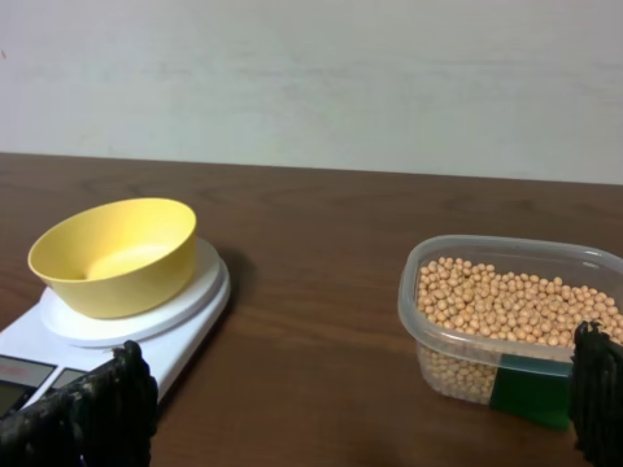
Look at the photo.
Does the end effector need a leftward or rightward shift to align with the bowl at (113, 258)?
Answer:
left
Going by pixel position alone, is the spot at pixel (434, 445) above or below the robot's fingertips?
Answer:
below
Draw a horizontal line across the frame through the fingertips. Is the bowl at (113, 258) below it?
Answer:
no
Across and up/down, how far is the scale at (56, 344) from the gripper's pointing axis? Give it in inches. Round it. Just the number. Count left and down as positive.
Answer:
9, 5
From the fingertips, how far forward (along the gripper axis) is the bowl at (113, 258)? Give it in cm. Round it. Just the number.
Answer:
25
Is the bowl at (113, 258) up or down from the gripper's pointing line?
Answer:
down
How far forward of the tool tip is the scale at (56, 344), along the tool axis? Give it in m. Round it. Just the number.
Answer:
0.17
